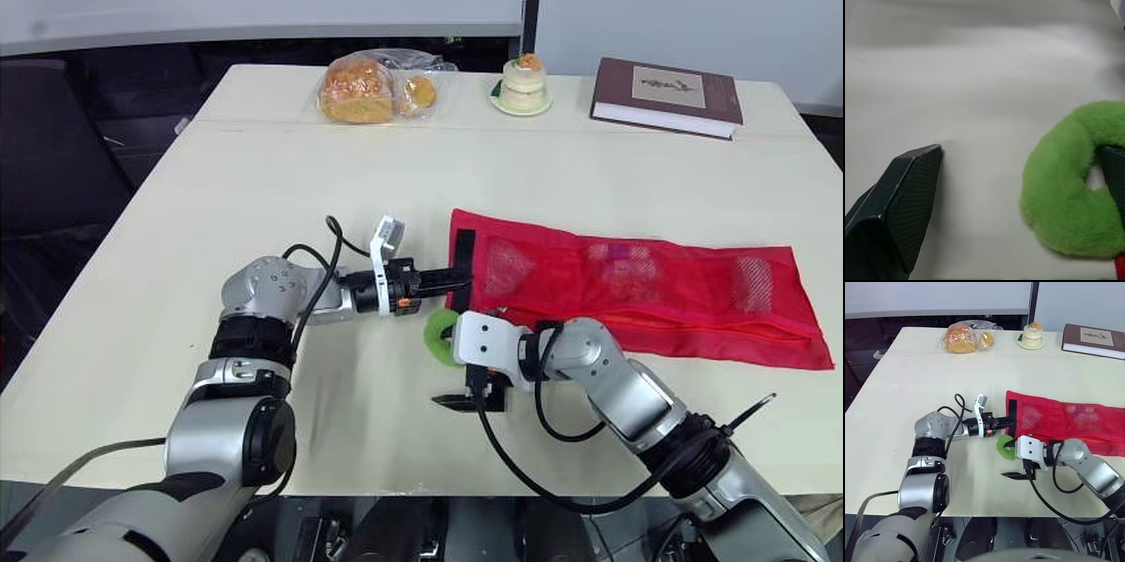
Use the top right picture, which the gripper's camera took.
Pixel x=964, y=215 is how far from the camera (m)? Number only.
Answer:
0.093
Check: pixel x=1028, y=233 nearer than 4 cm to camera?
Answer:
No.
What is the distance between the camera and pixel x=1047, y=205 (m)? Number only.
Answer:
0.081
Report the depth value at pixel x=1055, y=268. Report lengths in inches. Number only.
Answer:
3.4
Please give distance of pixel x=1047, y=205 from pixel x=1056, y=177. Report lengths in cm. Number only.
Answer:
1.1
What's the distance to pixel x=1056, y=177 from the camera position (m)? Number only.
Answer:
0.084
